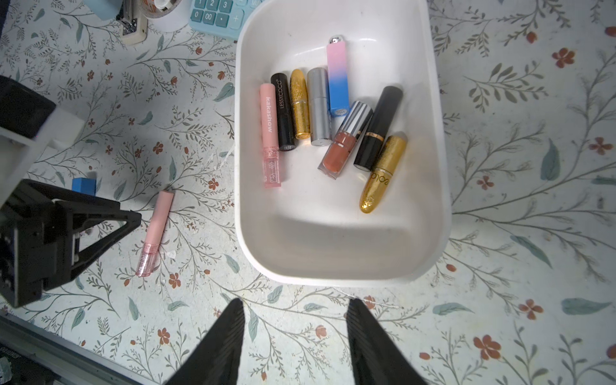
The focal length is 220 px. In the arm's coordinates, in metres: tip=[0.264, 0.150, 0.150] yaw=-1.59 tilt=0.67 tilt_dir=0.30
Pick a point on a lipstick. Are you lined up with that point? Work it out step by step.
Lipstick: at (390, 98)
Spot straight below the gripper: (323, 276)
Gap right in the picture ≈ 0.063 m
Gap up in the picture ≈ 0.151 m
Picture right, in the arm's axes = (cos(yaw), sin(yaw)) = (cos(-1.59), sin(-1.59)) = (-0.019, -1.000)
Picture up, in the arm's axes = (-sin(yaw), cos(yaw)) = (1.000, -0.019)
Move = gap right × picture right + gap up × picture up = 0.063 × (-0.019, -1.000) + 0.151 × (1.000, -0.019) = (0.150, -0.066) m
New position = tip + move = (0.264, 0.150) + (0.150, -0.066) = (0.414, 0.084) m
Distance to move = √(0.150² + (-0.066)²) = 0.164 m
Lined up (within 0.02 m)? 0.164 ≥ 0.02, so no
